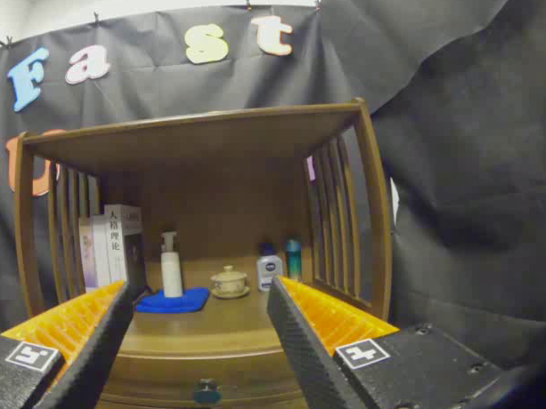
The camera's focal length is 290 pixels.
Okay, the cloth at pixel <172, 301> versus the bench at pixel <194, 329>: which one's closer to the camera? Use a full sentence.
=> Measured from the camera, the closer of the cloth at pixel <172, 301> and the bench at pixel <194, 329> is the bench.
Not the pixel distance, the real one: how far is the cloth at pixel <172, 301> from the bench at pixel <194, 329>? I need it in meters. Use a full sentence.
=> The distance of the cloth at pixel <172, 301> from the bench at pixel <194, 329> is about 0.130 meters.
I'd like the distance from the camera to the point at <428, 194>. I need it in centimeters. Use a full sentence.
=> Measured from the camera, the point at <428, 194> is 89.1 centimeters away.
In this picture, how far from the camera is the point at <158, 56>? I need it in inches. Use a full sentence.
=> The z-distance from the camera to the point at <158, 56> is 43.5 inches.
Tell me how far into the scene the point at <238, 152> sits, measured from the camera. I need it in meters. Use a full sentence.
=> In camera coordinates, the point at <238, 152> has a depth of 0.582 meters.
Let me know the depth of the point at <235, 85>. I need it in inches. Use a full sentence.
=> From the viewpoint of this photo, the point at <235, 85> is 46.1 inches away.
